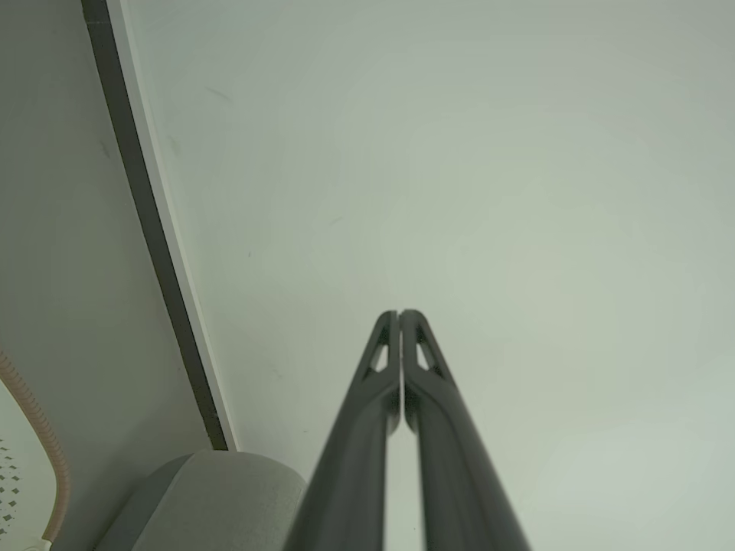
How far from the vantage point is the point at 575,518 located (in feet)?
3.230

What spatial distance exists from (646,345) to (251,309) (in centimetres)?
84.0

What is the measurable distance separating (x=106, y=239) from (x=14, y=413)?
1.184 ft

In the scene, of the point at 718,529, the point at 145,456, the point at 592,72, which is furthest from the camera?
the point at 718,529

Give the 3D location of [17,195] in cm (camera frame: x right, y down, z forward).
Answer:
(-45.5, -10.4, 50.0)

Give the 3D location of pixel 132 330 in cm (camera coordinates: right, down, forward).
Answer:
(-43.7, 10.4, 71.1)

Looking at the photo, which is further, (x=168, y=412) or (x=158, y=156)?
(x=168, y=412)

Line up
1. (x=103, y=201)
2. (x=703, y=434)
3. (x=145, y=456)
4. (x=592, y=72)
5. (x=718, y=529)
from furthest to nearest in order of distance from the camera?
(x=718, y=529), (x=703, y=434), (x=145, y=456), (x=103, y=201), (x=592, y=72)

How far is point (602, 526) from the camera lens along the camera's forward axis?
989 mm

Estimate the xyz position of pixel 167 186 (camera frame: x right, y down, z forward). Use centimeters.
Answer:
(-35.9, -16.0, 69.7)

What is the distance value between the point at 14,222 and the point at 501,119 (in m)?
0.703

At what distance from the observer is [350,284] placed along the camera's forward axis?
745 millimetres

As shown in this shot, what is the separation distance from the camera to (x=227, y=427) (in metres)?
0.937

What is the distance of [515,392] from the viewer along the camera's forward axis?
82.3 centimetres

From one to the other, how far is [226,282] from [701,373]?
1045 millimetres

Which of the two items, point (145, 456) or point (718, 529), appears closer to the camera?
point (145, 456)

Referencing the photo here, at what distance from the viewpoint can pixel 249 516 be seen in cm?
59.8

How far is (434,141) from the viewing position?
2.039ft

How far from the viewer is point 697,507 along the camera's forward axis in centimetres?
92.3

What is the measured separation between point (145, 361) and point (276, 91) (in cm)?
56.2

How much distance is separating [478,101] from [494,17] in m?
0.113

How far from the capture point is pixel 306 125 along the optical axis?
631 millimetres

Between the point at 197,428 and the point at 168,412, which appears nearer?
the point at 168,412
